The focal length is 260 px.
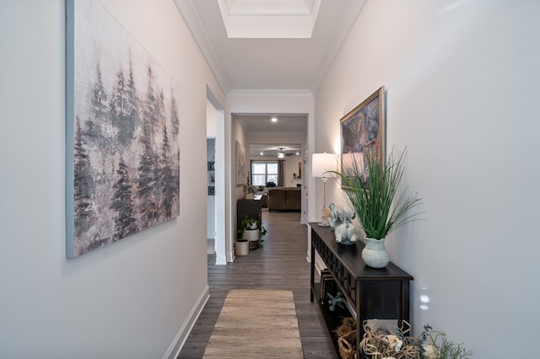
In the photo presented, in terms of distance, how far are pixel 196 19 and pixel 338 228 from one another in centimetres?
209

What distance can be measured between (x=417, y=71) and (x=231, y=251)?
3608 millimetres

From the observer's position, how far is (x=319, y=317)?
254 cm

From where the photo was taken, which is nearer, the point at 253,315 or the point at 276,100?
the point at 253,315

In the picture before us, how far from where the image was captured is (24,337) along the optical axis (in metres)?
0.74

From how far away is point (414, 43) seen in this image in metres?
1.30

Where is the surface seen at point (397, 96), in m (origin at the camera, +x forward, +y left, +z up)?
(1.47, -0.72, 0.47)

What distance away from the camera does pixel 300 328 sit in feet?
7.73

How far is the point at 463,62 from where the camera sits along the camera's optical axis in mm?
967

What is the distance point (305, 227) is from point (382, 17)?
595 cm

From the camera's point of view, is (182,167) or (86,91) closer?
(86,91)

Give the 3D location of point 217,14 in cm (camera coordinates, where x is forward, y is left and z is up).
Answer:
(222, 45, 140)

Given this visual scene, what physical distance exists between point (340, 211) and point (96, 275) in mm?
1686

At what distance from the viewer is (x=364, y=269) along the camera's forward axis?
139 centimetres

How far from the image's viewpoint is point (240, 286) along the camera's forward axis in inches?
128

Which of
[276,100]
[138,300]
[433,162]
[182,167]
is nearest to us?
[433,162]

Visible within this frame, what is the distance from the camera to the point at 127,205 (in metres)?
1.22

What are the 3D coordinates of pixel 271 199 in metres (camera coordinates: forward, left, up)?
(10.26, -0.05, -0.78)

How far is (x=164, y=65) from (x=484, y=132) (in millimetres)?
1722

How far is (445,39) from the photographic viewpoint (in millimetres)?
1067

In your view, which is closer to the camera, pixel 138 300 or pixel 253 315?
pixel 138 300

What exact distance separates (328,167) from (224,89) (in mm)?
2090

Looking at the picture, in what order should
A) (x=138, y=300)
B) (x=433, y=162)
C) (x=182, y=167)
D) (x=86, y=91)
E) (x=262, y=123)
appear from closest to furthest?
1. (x=86, y=91)
2. (x=433, y=162)
3. (x=138, y=300)
4. (x=182, y=167)
5. (x=262, y=123)
